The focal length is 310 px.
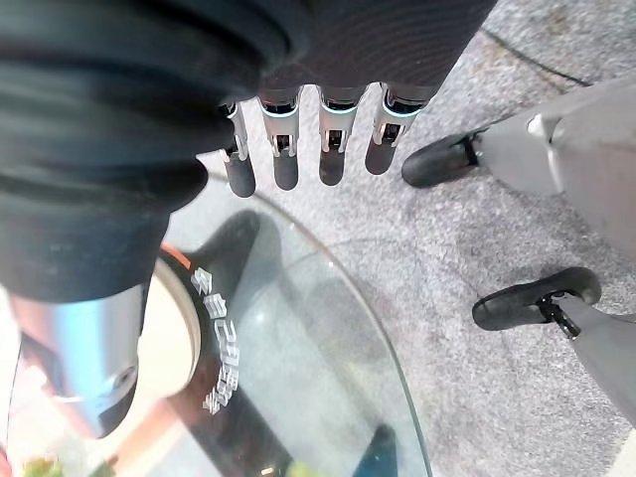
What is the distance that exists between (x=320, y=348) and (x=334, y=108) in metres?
0.219

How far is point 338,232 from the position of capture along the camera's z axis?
2.147 feet

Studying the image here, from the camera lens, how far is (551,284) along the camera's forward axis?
1.705 ft

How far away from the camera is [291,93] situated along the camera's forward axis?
0.115 metres

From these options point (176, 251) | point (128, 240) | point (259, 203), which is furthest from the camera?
point (176, 251)

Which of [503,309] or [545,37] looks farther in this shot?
[503,309]

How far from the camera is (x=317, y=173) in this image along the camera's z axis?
0.634 metres

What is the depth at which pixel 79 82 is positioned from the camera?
0.035m

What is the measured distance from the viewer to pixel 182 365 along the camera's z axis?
1.012 feet

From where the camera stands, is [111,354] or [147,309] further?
[147,309]

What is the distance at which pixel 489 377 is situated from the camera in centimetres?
63.6

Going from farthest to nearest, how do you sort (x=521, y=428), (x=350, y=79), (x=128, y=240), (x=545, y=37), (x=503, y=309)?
(x=521, y=428) → (x=503, y=309) → (x=545, y=37) → (x=350, y=79) → (x=128, y=240)

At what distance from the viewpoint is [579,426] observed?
602 millimetres

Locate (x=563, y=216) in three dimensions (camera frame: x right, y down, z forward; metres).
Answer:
(0.428, -0.064, 0.517)

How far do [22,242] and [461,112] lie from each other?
610 millimetres

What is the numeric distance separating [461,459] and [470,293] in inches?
15.80

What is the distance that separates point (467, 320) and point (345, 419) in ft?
1.392

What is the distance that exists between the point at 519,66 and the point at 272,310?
522 millimetres

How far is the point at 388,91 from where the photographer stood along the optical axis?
0.095m

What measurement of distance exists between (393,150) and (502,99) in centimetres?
47.9

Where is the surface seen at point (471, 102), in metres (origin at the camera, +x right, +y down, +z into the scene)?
(0.273, -0.246, 0.511)

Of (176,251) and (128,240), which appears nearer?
(128,240)

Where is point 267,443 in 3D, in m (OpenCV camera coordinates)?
(-0.036, 0.199, 0.335)
